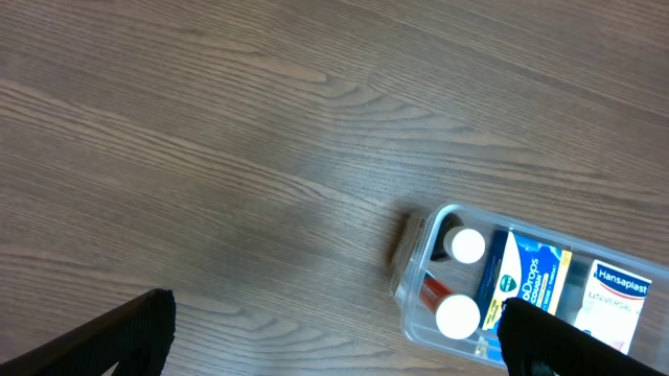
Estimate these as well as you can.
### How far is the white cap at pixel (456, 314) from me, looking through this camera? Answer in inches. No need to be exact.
approximately 10 inches

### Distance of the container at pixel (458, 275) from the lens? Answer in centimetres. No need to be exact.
approximately 40 centimetres

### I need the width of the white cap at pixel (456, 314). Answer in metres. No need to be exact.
approximately 0.03 metres

